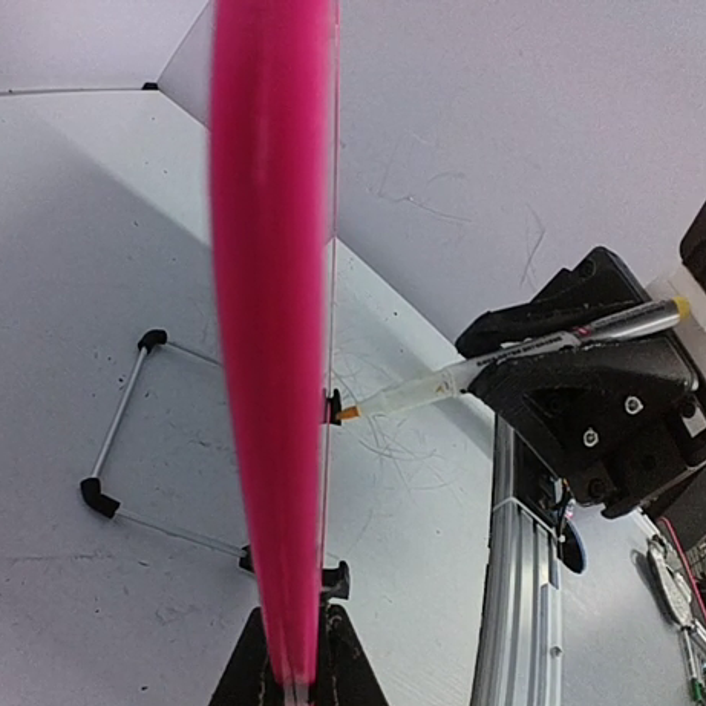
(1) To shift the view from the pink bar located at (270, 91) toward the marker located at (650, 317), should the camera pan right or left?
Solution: Right
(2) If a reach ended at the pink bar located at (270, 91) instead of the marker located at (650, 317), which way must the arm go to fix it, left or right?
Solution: Right
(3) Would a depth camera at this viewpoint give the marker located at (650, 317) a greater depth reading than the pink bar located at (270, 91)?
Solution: Yes
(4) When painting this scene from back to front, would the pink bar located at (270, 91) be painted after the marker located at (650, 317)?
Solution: Yes
